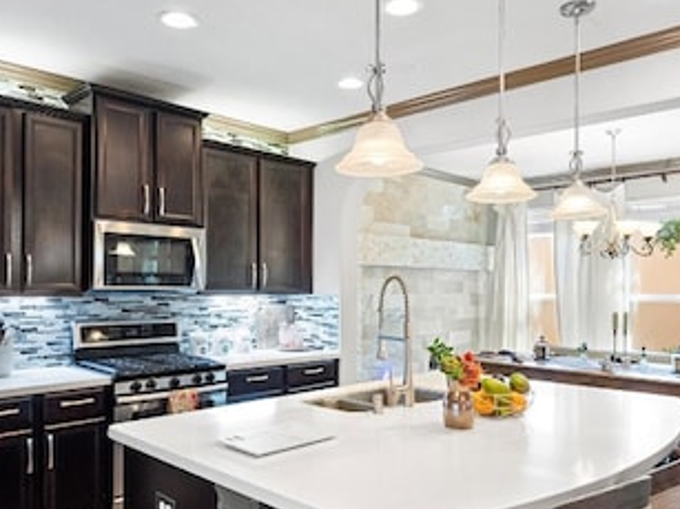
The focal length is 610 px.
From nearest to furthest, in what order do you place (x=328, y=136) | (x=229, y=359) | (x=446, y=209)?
1. (x=229, y=359)
2. (x=328, y=136)
3. (x=446, y=209)

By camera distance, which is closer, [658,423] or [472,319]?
[658,423]

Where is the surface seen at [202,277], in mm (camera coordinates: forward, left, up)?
(4167, 952, -176)

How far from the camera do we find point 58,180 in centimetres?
354

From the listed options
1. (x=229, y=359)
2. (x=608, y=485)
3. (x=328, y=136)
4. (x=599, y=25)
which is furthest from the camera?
(x=328, y=136)

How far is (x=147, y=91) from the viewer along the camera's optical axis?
415cm

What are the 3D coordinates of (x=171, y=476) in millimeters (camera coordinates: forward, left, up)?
(1851, 533, -706)

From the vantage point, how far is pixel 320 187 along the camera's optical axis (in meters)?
5.07

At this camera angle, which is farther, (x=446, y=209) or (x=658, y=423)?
(x=446, y=209)

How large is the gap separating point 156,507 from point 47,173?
2.31m

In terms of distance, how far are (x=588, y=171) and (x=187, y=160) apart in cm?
439

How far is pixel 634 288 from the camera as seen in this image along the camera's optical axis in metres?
6.45

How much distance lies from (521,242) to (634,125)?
7.44 ft

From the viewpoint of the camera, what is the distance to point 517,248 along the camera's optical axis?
7.00 m

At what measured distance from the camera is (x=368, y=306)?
18.3ft

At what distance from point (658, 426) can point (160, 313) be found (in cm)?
323

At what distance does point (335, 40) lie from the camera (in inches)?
131

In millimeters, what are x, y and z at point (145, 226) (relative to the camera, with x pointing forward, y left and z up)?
(3881, 1250, 161)

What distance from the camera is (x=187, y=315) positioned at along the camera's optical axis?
4461 mm

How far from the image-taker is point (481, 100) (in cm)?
402

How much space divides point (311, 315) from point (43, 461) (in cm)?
250

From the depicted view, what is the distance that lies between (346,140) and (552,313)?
3630mm

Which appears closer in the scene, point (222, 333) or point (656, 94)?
point (656, 94)
